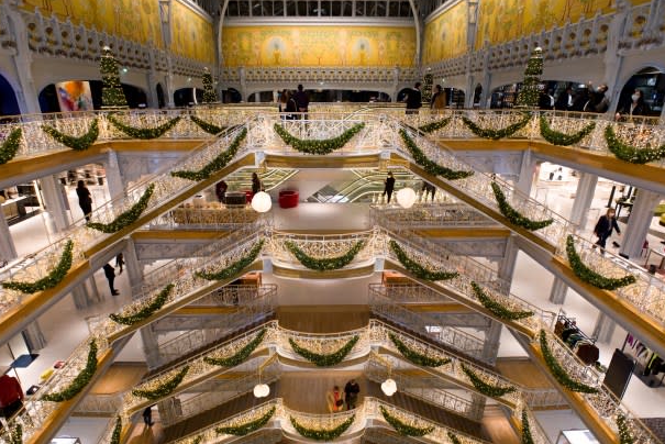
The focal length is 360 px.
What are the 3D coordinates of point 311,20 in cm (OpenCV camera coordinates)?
(-186, -1793, 3158)

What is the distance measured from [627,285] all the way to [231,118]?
1185 cm

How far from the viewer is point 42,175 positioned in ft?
30.9

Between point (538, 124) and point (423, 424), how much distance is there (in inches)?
431

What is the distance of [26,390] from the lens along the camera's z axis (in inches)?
435

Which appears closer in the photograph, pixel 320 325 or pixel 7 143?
pixel 7 143

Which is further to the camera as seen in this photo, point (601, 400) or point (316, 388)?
point (316, 388)

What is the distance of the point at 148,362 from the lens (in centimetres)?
1355

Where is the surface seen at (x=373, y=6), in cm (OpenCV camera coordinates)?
(369, -1963, 3232)

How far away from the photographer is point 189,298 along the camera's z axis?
11.4 meters

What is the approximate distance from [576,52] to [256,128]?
1245 cm

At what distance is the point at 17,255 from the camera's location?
12.8 metres

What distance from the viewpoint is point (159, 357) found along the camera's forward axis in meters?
13.8

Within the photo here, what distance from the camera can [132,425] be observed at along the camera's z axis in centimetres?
1182

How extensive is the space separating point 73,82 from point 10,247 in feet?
31.2

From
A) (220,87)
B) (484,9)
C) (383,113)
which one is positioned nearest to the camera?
(383,113)

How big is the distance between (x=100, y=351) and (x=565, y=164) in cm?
1494

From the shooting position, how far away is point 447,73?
27224 millimetres

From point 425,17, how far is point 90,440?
1417 inches

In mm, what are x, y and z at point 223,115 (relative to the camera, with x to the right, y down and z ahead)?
(-3780, -3687, 12339)

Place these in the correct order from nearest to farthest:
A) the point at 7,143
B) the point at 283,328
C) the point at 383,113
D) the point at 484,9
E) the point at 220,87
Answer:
the point at 7,143 → the point at 383,113 → the point at 283,328 → the point at 484,9 → the point at 220,87

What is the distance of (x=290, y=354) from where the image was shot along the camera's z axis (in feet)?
41.2

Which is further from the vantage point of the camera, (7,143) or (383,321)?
(383,321)
